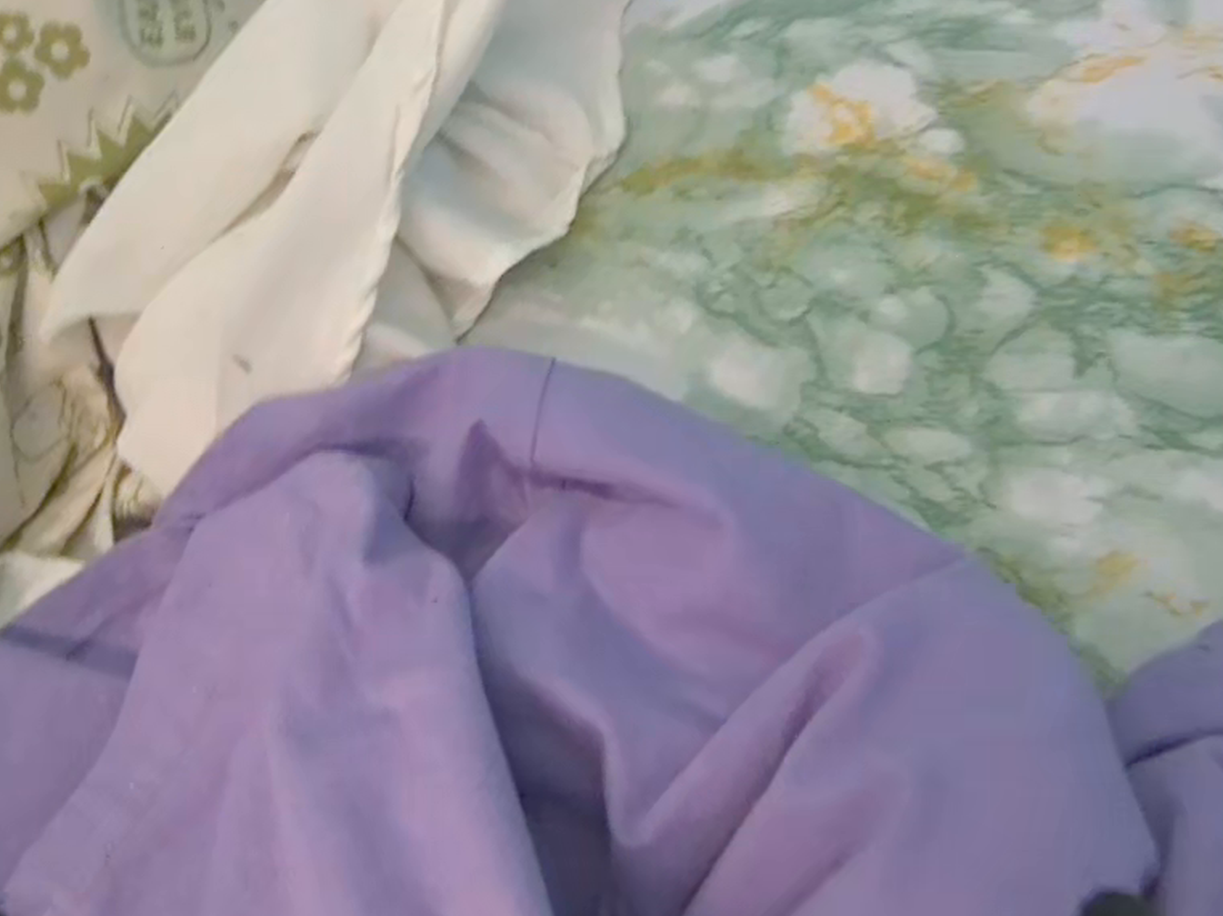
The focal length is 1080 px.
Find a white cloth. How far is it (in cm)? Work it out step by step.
Position in the image: (391, 140)
Endpoints: (252, 14), (505, 271)
Apparent size = √((505 − 252)² + (271 − 14)²) = 361 px
True size ≈ 12.2 cm
Depth = focal length × true size / apparent size = 1080 × 12.2 / 361 = 36.5 cm
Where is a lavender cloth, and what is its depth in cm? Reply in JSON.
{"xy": [434, 863], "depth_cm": 25.4}
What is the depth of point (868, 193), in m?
0.372
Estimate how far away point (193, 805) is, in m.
0.314
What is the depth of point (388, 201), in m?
0.359
